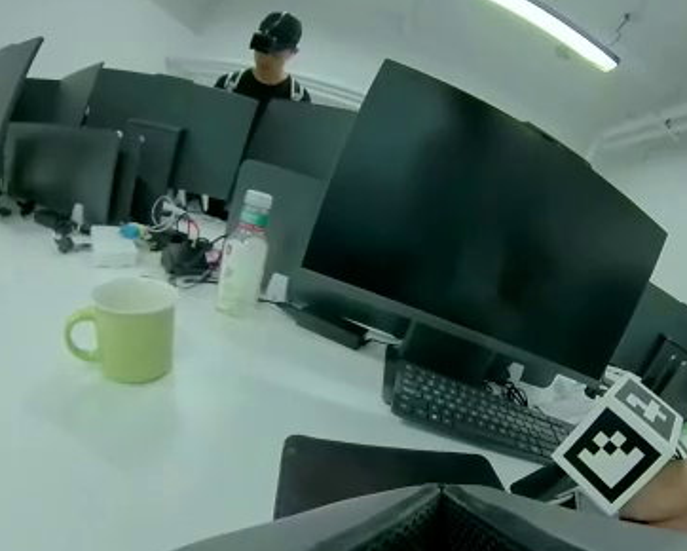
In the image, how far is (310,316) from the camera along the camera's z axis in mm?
533

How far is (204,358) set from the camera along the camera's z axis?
37.5cm

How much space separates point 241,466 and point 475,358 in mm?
408

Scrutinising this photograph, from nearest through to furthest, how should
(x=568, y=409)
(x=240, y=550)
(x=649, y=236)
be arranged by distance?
(x=240, y=550) < (x=649, y=236) < (x=568, y=409)

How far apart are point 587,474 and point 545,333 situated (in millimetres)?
289

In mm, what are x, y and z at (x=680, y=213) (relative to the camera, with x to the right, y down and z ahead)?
(2534, -710, 1305)

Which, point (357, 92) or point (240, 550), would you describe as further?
point (357, 92)

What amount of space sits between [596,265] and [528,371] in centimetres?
31.9

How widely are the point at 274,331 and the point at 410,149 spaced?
35.2cm

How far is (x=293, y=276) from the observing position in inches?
24.04

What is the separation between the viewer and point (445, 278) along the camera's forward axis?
378mm

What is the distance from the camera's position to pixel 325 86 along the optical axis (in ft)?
9.523

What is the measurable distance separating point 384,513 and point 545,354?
0.424 m

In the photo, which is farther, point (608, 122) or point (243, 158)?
point (608, 122)

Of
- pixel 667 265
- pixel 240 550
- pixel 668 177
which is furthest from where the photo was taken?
pixel 668 177

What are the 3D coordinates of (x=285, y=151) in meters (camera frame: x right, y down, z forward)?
(-0.174, -0.355, 0.854)

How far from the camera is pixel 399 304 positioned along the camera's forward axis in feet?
1.286

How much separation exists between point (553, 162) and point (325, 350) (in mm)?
459

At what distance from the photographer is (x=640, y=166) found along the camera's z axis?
1948 millimetres

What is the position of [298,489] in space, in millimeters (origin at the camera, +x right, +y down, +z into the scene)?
(-51, 181, 214)

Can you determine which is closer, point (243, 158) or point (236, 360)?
point (236, 360)

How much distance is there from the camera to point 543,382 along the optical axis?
1.739ft

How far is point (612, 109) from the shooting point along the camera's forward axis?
7.295 feet
